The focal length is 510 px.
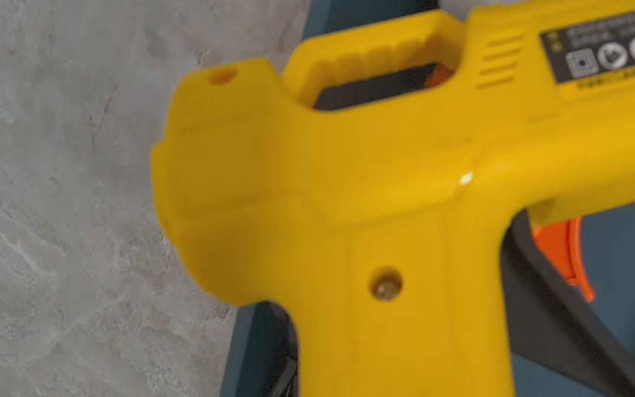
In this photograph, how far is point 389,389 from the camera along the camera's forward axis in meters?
0.07

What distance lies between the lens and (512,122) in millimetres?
79

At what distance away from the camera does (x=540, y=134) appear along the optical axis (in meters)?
0.08

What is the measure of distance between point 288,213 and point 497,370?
39 millimetres

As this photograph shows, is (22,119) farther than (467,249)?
Yes

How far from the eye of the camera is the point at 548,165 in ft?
0.25

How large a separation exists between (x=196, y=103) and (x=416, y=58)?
0.143 ft

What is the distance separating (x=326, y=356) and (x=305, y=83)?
54mm

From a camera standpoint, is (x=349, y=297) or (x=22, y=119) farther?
(x=22, y=119)

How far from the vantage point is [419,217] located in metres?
0.08

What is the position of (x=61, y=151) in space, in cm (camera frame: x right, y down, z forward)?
(-11.4, -2.0, 27.0)

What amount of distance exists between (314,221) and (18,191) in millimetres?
253

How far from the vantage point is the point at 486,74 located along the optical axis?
0.08 m

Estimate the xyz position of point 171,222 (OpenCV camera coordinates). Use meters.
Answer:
(-0.022, 0.004, 0.088)

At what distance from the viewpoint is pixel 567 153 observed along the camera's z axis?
0.08 m

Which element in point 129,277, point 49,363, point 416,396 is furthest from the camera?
point 49,363

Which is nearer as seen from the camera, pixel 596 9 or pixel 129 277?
pixel 596 9

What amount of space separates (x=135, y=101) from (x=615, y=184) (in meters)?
0.21

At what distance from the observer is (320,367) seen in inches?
2.92

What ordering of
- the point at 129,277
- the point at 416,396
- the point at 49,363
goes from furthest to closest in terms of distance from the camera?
the point at 49,363 > the point at 129,277 > the point at 416,396

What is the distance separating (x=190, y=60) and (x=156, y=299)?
104mm

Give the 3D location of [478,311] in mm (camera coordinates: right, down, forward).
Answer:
(24, 16, 72)

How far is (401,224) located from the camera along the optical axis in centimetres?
7.8
